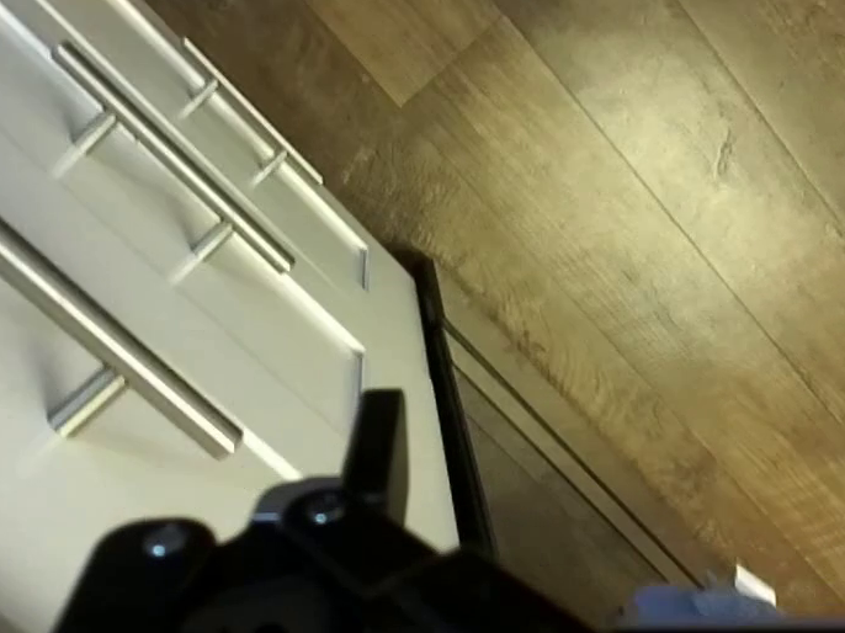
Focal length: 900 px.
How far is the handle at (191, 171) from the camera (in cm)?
43.0
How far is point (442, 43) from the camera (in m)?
0.99
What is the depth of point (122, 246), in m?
0.40
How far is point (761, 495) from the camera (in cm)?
122.9
